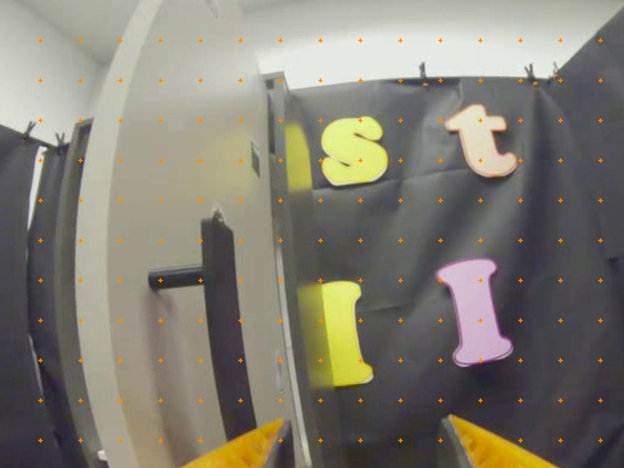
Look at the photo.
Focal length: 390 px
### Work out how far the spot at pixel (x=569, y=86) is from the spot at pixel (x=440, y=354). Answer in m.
approximately 0.46 m

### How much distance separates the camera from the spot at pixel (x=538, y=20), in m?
approximately 0.83 m

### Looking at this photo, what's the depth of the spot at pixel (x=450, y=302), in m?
approximately 0.42 m

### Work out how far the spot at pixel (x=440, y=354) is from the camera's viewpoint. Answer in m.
approximately 0.40 m

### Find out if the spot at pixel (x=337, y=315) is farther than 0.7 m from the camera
nope

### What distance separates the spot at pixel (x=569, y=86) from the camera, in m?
approximately 0.42 m

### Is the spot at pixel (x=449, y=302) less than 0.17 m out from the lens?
nope

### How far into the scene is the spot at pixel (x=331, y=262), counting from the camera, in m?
approximately 0.47 m

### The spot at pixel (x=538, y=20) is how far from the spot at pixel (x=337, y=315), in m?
approximately 1.12 m

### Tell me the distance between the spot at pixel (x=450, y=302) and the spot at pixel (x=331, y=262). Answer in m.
approximately 0.15 m

